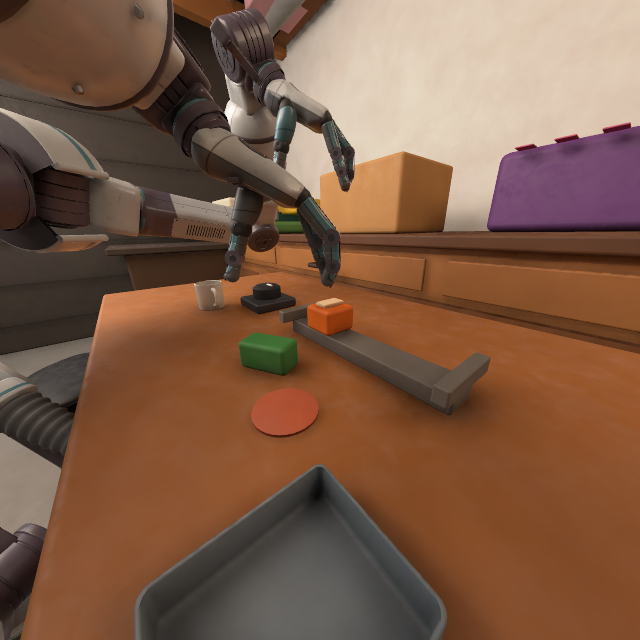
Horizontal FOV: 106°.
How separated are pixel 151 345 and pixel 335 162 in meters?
0.52

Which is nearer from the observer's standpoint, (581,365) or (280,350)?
(280,350)

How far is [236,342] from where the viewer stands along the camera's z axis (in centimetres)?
50.5

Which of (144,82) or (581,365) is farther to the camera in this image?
(581,365)

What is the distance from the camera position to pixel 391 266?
3.427 ft

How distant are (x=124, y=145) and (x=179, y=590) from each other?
10.868 ft

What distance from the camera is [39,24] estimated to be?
4.38 inches

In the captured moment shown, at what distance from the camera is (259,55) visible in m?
0.42

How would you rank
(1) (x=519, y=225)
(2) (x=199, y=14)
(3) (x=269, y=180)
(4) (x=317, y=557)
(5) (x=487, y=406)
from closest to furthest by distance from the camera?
(4) (x=317, y=557)
(3) (x=269, y=180)
(5) (x=487, y=406)
(1) (x=519, y=225)
(2) (x=199, y=14)

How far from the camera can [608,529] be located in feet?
0.60

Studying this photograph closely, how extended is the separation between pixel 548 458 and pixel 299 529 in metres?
0.25

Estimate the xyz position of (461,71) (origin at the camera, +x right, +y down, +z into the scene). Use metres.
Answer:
(0.840, -1.475, 1.417)

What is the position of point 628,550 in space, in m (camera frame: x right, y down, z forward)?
(0.221, 0.165, 0.171)

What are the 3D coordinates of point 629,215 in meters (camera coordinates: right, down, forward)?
(0.909, -0.307, 0.701)

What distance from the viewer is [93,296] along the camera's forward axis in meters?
2.41

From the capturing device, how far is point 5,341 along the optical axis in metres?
2.13

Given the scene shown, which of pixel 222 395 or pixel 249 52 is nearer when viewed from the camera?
pixel 222 395

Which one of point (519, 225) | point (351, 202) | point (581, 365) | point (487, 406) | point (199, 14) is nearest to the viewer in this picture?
point (487, 406)

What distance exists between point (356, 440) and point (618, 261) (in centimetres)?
78.5

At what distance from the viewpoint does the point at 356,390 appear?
34.7 centimetres

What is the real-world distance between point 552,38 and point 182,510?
6.997 ft

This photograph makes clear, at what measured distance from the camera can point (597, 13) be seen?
40.10 inches

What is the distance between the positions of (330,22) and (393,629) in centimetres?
328.4
